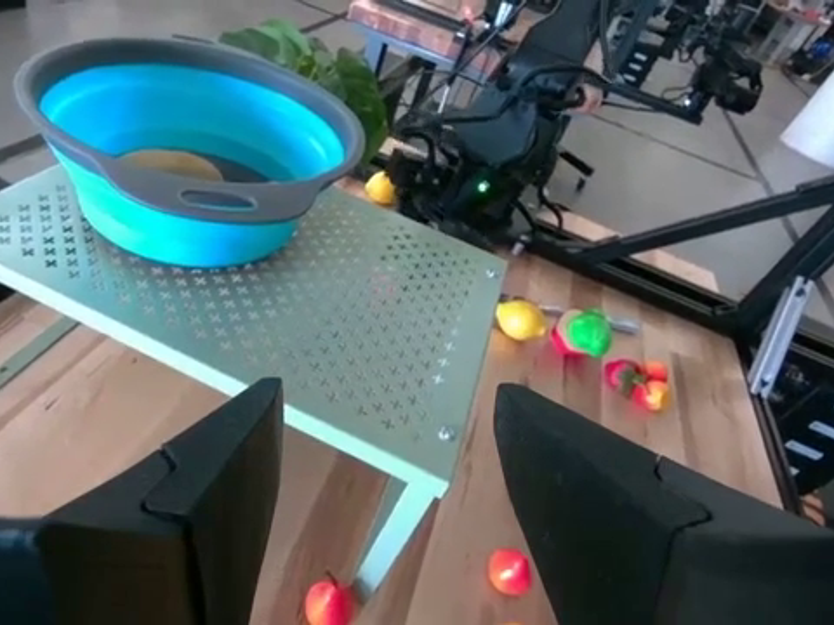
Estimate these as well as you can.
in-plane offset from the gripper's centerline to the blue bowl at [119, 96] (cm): 16.0 to the left and 6.7 up
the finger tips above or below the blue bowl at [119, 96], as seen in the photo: below
